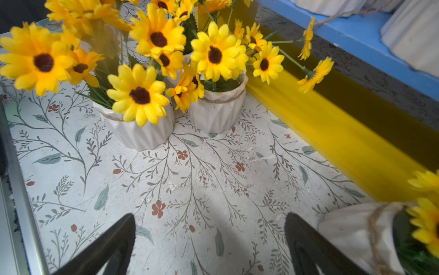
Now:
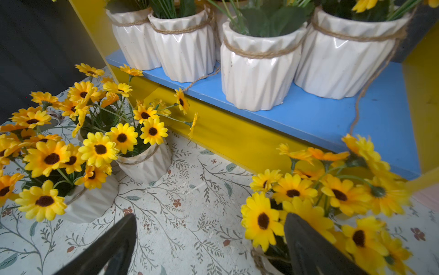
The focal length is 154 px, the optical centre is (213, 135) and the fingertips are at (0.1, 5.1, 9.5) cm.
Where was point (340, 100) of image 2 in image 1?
out of view
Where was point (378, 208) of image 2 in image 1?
out of view
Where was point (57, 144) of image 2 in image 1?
[167, 21]
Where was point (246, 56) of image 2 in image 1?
out of view
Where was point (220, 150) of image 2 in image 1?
[300, 126]
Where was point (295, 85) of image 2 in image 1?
out of view
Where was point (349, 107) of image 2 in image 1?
out of view
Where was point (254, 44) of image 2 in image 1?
out of view
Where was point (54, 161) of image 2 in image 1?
[161, 43]
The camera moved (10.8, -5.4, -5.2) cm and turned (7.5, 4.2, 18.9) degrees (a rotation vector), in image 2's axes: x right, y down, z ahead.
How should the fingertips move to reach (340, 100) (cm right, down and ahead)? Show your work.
Same point in image 1: out of view, so can't triangulate
Estimated depth ~ 20.3 cm
Right of the camera ~ 16.7 cm
Down from the camera ~ -4.2 cm
From the fingertips = (right, down, depth) - fingertips = (16.7, -4.2, 20.3) - (0.1, 5.1, 9.5) = (16.6, -9.3, 10.8) cm
Between the fingers? no
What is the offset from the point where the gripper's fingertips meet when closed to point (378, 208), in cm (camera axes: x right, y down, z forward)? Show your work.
Same point in image 1: out of view, so can't triangulate
Estimated depth ~ 11.9 cm
Right of the camera ~ 12.8 cm
Down from the camera ~ 5.3 cm
From the fingertips = (right, down, depth) - fingertips = (12.8, 5.3, 11.9) - (0.1, 5.1, 9.5) = (12.7, 0.2, 2.4) cm
Between the fingers? no
